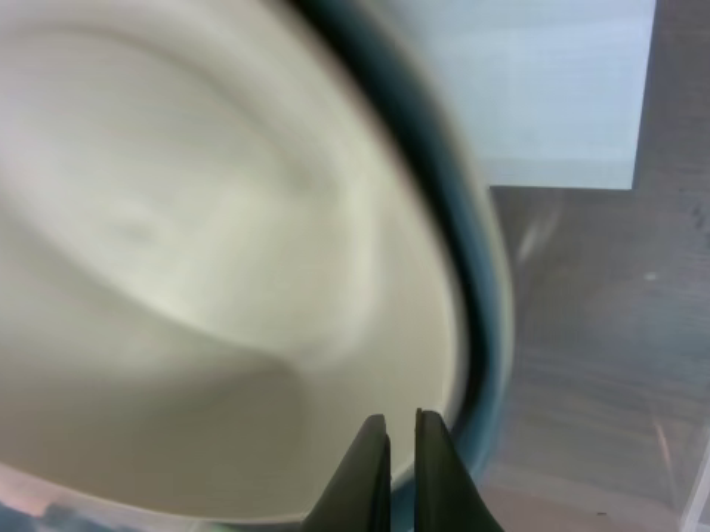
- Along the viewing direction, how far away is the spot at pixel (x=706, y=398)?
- 15.1 cm
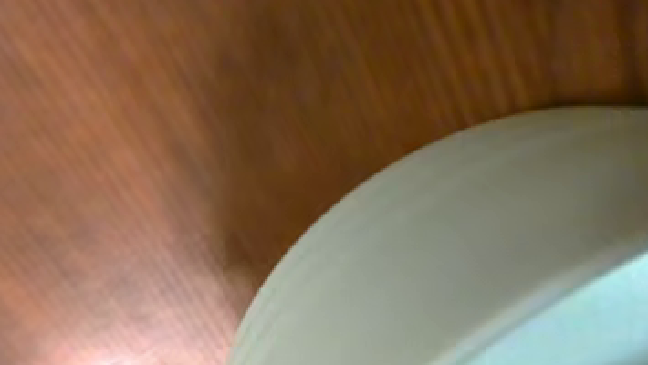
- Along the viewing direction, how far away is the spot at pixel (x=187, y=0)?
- 8.6 cm
